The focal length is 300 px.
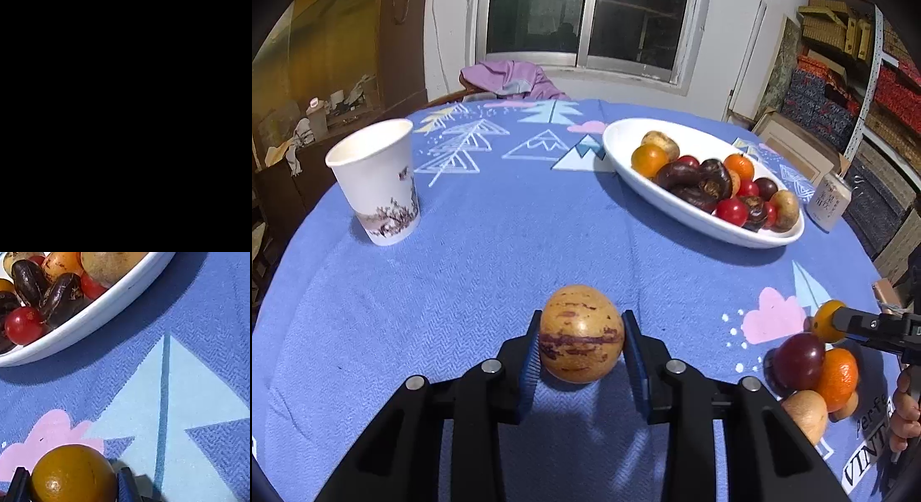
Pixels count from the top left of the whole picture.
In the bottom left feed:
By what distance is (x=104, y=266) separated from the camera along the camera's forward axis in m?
0.162

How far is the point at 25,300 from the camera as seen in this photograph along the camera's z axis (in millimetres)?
229

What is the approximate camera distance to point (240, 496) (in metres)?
0.105

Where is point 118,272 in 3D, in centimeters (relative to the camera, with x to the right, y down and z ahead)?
(-0.2, -6.0, 16.2)

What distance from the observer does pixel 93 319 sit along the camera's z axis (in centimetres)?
16.5

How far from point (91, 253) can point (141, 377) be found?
0.079 meters

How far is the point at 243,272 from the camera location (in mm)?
166

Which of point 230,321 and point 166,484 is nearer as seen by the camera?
point 166,484

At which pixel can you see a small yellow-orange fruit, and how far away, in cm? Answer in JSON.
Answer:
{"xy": [73, 494], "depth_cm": 10.4}

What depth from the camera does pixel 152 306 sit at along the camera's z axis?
0.190 m

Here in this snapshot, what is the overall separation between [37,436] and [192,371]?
0.104m

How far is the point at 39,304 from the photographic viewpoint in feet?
0.726

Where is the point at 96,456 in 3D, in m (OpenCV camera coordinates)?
(-0.011, 0.033, 0.118)

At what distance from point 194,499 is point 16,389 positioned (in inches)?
6.44

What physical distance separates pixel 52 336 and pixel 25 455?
79 millimetres

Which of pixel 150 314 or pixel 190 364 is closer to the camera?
pixel 190 364

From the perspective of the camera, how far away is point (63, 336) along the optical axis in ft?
0.539

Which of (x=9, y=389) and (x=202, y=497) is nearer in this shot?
(x=202, y=497)
